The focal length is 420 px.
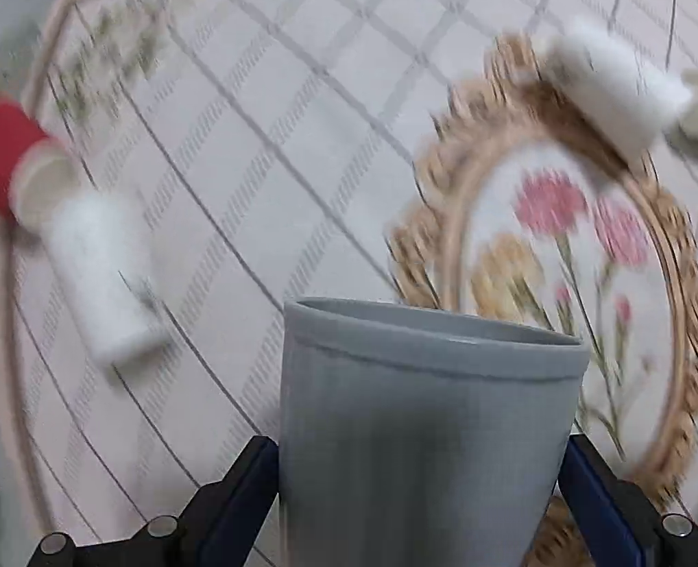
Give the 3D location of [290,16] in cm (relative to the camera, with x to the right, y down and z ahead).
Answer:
(-5.2, -20.1, 27.1)

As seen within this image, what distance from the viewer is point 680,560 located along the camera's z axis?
0.044 meters

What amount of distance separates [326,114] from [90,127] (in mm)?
199

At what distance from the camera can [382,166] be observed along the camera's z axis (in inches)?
9.65

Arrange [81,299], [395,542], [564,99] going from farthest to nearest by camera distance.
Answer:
[564,99] → [81,299] → [395,542]

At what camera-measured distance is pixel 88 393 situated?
0.247 m

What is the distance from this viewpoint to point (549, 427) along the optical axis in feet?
0.279

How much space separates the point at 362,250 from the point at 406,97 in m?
0.106

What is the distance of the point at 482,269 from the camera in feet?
0.757

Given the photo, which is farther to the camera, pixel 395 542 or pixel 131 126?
pixel 131 126

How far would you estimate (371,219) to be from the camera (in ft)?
0.792

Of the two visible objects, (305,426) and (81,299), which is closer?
(305,426)

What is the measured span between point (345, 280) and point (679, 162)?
254 mm

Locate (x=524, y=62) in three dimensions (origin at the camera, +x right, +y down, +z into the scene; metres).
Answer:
(0.115, -0.158, 0.247)

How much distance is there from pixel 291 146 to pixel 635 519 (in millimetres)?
253

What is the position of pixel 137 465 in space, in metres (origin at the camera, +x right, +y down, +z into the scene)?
(-0.146, 0.114, 0.237)

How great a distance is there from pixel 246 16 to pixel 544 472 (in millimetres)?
345

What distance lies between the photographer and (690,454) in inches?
7.79

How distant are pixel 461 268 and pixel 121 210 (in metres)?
0.197

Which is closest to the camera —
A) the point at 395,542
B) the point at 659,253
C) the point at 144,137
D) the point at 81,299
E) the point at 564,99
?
the point at 395,542

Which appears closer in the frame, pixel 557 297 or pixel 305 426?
pixel 305 426

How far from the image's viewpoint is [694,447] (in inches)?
7.80

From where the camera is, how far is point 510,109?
0.243 m
